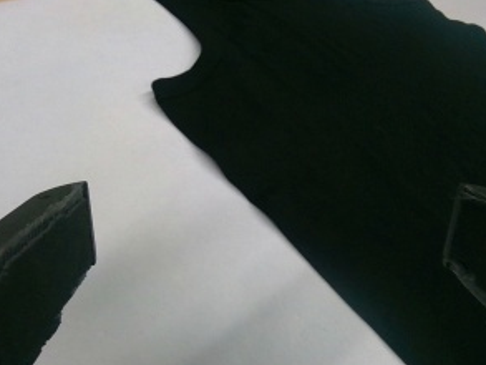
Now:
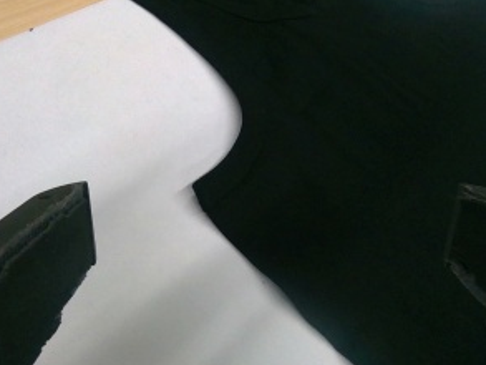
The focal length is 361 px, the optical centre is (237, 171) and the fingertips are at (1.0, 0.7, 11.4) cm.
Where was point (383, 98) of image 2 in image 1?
[321, 52]
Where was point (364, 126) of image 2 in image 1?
[300, 67]
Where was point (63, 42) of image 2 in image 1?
[71, 2]
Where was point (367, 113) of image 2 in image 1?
[305, 59]
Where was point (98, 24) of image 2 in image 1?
out of view
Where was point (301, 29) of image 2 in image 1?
[261, 6]
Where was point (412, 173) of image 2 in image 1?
[335, 96]
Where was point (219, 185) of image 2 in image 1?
[174, 89]
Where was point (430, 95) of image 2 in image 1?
[362, 55]
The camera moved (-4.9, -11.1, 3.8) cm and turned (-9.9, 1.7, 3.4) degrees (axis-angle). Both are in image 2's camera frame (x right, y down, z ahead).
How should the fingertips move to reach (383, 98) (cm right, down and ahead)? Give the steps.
Same point in image 1: (321, 52)
Lens distortion: small
Corrected for the turn = (321, 52) rotated by (9.9, -1.7, -3.4) degrees = (306, -26)
Disparity in y = -26 - 98 = -124 px
Pixels from centre = -26 - 171 = -197 px
Depth = (focal length * move down - pixels from centre * move ahead) / disparity = (361 * (-11.1) - (-197) * 3.8) / (-124) = (-4007.1 - (-748.6)) / (-124) = -3258.5 / (-124) = 26.3 cm
Right of the camera = (x - centre x) * depth / focal length = (383 - 237) * 26.3 / 361 = 10.6 cm
Down from the camera = (y - centre y) * depth / focal length = (98 - 171) * 26.3 / 361 = -5.3 cm
Offset = (right, down, depth) - fingertips = (10.6, -5.3, 26.3) - (1.0, 0.7, 11.4) = (9.6, -6.0, 14.9) cm
Between the fingers? no
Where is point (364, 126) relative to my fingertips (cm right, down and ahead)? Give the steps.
Same point in image 1: (300, 67)
Lens distortion: small
Corrected for the turn = (300, 67) rotated by (9.9, -1.7, -3.4) degrees = (284, -8)
Disparity in y = -8 - 126 = -134 px
Pixels from centre = -8 - 171 = -179 px
Depth = (focal length * move down - pixels from centre * move ahead) / disparity = (361 * (-11.1) - (-179) * 3.8) / (-134) = (-4007.1 - (-680.2)) / (-134) = -3326.9 / (-134) = 24.8 cm
Right of the camera = (x - centre x) * depth / focal length = (364 - 237) * 24.8 / 361 = 8.7 cm
Down from the camera = (y - centre y) * depth / focal length = (126 - 171) * 24.8 / 361 = -3.1 cm
Offset = (right, down, depth) - fingertips = (8.7, -3.1, 24.8) - (1.0, 0.7, 11.4) = (7.7, -3.8, 13.4) cm
Between the fingers? no
